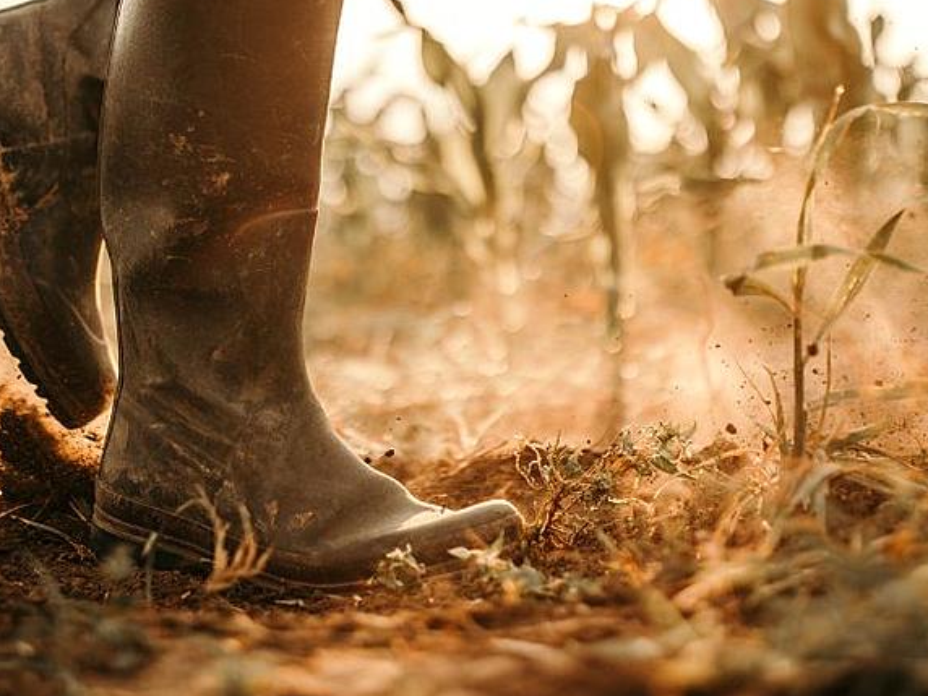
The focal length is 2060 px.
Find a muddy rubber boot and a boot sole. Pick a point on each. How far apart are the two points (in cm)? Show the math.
Muddy rubber boot: pixel (234, 271), depth ≈ 125.7 cm
Boot sole: pixel (201, 562), depth ≈ 125.7 cm
Gap in the image plane ≈ 17.9 cm
Depth gap = 125.7 - 125.7 = 0.0 cm
Straight-line distance = √(gap in the image plane² + depth gap²) = √(17.9² + 0.0²) = 17.9 cm
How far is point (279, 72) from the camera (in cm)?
124.9
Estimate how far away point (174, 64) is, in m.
1.235
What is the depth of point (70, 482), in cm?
141.2
